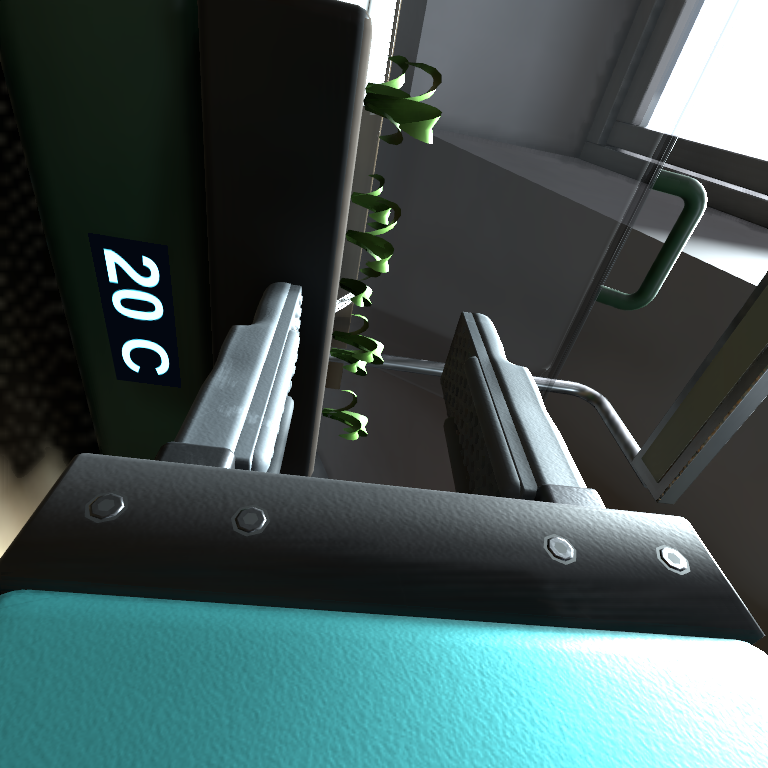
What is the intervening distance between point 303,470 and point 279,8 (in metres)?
0.149

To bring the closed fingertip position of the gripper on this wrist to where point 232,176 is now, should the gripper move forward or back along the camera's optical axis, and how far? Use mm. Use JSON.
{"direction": "back", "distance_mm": 30}

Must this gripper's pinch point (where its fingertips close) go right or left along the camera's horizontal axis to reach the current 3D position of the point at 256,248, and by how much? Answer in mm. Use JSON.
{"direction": "left", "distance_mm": 35}

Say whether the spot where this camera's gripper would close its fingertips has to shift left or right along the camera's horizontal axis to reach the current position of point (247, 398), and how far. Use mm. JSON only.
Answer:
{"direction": "left", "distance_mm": 25}

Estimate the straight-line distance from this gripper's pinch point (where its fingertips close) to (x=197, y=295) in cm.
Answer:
6.7

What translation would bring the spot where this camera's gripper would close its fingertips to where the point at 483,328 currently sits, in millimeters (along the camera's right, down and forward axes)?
(33, -1, -14)

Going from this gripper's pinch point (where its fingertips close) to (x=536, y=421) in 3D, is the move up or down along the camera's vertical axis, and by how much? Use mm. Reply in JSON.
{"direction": "down", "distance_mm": 25}

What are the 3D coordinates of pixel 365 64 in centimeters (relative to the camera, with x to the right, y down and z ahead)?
(-0.4, -7.7, 11.0)

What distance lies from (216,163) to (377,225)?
3.92 inches

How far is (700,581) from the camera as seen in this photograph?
0.214 ft

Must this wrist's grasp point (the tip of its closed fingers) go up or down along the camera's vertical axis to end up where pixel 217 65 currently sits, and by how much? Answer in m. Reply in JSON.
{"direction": "up", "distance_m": 0.059}

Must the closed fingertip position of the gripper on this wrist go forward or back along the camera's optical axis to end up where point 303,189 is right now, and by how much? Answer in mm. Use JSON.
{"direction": "back", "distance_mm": 28}

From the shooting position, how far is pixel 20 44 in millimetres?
120

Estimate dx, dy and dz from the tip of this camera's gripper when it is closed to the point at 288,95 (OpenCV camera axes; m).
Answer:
(-0.021, -0.055, -0.041)

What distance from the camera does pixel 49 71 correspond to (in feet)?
0.406

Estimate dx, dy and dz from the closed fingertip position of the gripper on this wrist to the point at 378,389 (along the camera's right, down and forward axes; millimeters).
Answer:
(-16, 35, 1386)

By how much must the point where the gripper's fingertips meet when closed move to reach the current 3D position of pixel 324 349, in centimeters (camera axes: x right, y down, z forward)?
(-1.8, 0.4, 0.4)

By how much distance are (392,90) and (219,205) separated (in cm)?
9.0

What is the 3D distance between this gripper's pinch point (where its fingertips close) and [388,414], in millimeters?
1344

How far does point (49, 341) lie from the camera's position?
0.182 meters
